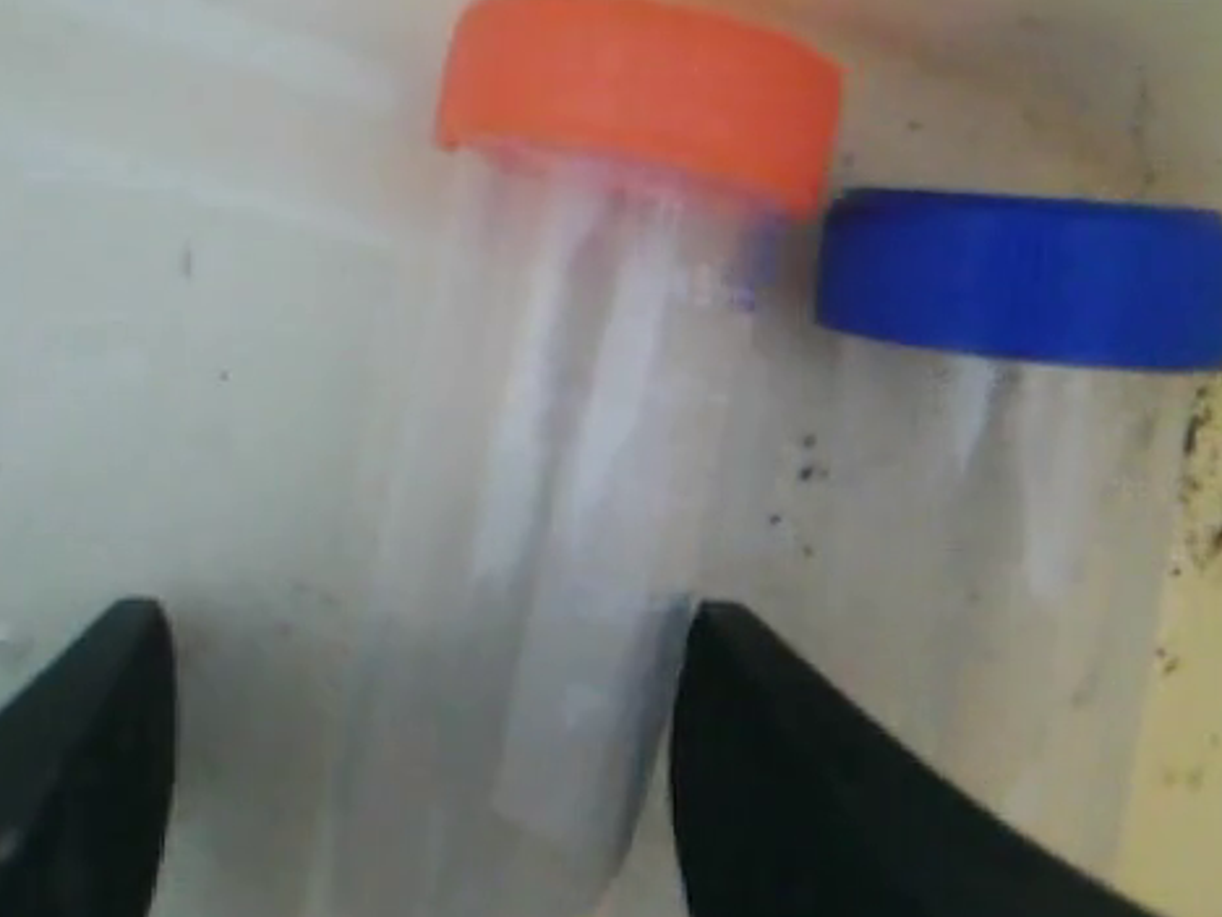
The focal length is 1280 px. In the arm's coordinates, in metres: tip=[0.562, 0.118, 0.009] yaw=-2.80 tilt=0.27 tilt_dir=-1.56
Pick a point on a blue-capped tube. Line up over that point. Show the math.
Blue-capped tube: pixel (1030, 489)
Spot straight below the gripper: (431, 692)
Error right in the picture ≈ 0.056 m
Error up in the picture ≈ 0.019 m
Picture right, in the arm's axes = (cos(yaw), sin(yaw)) = (cos(-2.80), sin(-2.80)) = (-0.942, -0.335)
Picture up, in the arm's axes = (-sin(yaw), cos(yaw)) = (0.335, -0.942)
Move = error right × picture right + error up × picture up = 0.056 × (-0.942, -0.335) + 0.019 × (0.335, -0.942) = (-0.046, -0.037) m
Goal = tip + move = (0.562, 0.118) + (-0.046, -0.037) = (0.516, 0.081) m
Length of the move = √((-0.046)² + (-0.037)²) = 0.059 m
Lined up before the move (within 0.02 m)? 0.059 ≥ 0.02, so no
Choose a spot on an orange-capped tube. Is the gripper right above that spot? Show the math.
Orange-capped tube: pixel (573, 539)
Spot straight below the gripper: (431, 692)
Error right in the picture ≈ 0.012 m
Error up in the picture ≈ 0.016 m
Picture right, in the arm's axes = (cos(yaw), sin(yaw)) = (cos(-2.80), sin(-2.80)) = (-0.942, -0.335)
Picture up, in the arm's axes = (-sin(yaw), cos(yaw)) = (0.335, -0.942)
Move = error right × picture right + error up × picture up = 0.012 × (-0.942, -0.335) + 0.016 × (0.335, -0.942) = (-0.006, -0.019) m
Goal = tip + move = (0.562, 0.118) + (-0.006, -0.019) = (0.556, 0.099) m
Length of the move = √((-0.006)² + (-0.019)²) = 0.01992 m
Lined up (within 0.02 m)? 0.01992 < 0.02, so yes
